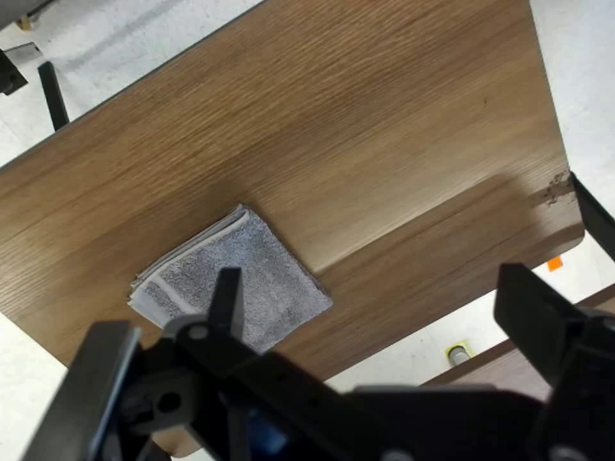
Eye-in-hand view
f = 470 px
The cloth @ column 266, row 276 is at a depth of 51.0 cm.
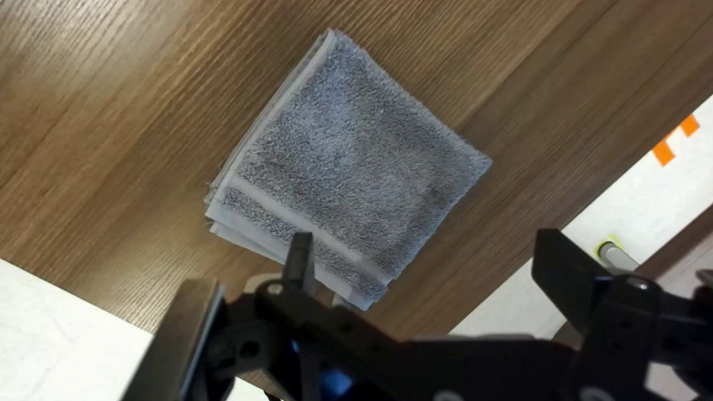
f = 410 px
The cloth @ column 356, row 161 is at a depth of 30.5 cm.
